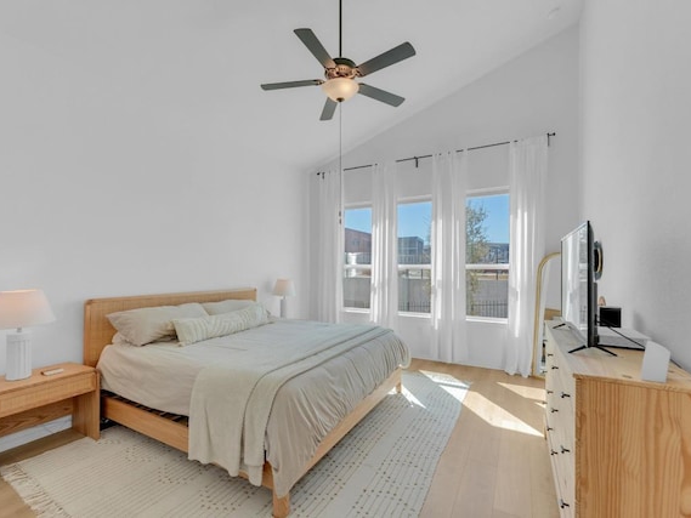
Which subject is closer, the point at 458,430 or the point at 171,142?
the point at 458,430

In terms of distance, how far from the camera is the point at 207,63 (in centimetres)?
302

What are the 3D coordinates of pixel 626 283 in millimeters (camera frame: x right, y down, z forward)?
(1744, 152, 2186)

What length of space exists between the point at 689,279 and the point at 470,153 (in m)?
3.45

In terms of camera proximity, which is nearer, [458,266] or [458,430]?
[458,430]

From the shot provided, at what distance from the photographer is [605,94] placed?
8.92 feet

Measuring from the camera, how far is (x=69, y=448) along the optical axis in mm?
2391

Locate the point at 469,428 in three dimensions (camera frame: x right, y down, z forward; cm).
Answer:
(99, 137, 278)

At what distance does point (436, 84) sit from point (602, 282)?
302 centimetres

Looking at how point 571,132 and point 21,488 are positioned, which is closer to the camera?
point 21,488

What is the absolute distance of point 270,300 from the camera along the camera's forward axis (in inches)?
194

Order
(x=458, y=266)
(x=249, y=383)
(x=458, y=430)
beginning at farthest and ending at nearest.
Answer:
1. (x=458, y=266)
2. (x=458, y=430)
3. (x=249, y=383)

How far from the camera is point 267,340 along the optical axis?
9.69ft

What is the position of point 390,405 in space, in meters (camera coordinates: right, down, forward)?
(0.41, 1.37, 3.19)

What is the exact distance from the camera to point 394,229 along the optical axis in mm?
4903

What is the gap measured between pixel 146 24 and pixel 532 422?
4.37 m

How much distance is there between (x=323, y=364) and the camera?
2.32m

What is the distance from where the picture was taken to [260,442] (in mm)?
1783

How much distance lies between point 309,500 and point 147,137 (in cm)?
335

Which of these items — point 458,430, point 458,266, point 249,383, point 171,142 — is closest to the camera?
point 249,383

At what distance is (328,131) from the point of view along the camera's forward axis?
4.69m

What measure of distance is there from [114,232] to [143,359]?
1279 millimetres

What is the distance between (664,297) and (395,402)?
2.27 meters
